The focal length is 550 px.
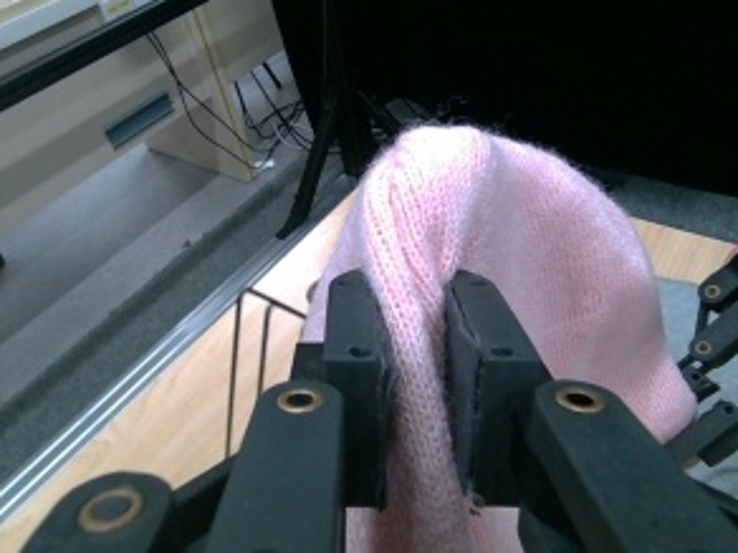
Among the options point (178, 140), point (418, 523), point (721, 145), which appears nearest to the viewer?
point (418, 523)

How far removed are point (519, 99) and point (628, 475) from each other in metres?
1.524

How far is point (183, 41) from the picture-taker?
1.467m

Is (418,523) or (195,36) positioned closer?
(418,523)

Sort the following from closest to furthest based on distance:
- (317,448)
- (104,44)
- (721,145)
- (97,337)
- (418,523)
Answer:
(317,448) → (418,523) → (104,44) → (721,145) → (97,337)

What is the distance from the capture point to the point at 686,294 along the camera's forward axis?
520mm

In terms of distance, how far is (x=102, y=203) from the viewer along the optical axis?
1846 millimetres

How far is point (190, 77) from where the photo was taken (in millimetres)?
1528

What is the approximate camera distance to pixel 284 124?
6.622 ft

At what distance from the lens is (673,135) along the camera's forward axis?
4.313 ft

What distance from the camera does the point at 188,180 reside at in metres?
1.876

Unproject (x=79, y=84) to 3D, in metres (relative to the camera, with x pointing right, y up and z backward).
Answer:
(-0.689, 0.458, -1.283)

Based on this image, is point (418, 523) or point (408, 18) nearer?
point (418, 523)

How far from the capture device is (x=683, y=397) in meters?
0.212

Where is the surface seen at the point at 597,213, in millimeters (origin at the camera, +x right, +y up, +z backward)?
(68, 19, -166)

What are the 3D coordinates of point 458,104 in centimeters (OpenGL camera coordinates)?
(25.3, 48.6, -156.5)

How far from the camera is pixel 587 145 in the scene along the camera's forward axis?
4.765 feet

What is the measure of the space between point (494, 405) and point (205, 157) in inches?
75.60

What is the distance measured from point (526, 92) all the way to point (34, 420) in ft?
4.767

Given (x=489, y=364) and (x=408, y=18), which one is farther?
(x=408, y=18)

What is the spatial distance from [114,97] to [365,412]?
1.509 m

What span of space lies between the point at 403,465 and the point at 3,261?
6.468ft

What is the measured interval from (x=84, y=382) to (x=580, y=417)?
4.766ft
